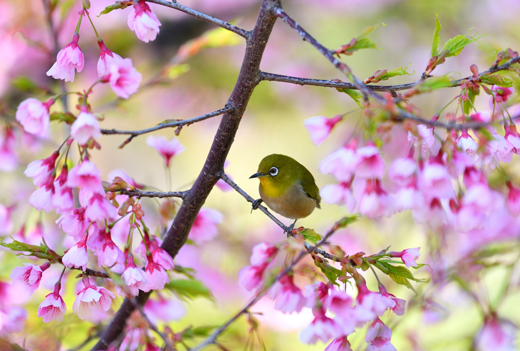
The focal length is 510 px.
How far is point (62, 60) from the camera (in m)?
0.41
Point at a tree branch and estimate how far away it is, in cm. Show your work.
Location: (167, 125)
Endpoints: (102, 133), (234, 108)
Apparent span = √((234 - 102)² + (133 - 108)²) = 134 px
Real span ≈ 10.7 cm
Depth = focal length × real span / apparent span = 510 × 10.7 / 134 = 40.7 cm
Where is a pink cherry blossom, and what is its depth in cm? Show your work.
Location: (62, 193)
Endpoints: (63, 165), (63, 213)
Apparent span = 213 - 165 = 48 px
Real span ≈ 4.1 cm
Depth = focal length × real span / apparent span = 510 × 4.1 / 48 = 43.6 cm
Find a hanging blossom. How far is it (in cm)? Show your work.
Location: (68, 61)
Endpoints: (58, 79), (79, 34)
Apparent span = √((79 - 58)² + (79 - 34)²) = 50 px
Real span ≈ 4.0 cm
Depth = focal length × real span / apparent span = 510 × 4.0 / 50 = 40.8 cm
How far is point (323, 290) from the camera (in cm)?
40.4
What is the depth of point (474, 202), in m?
0.36
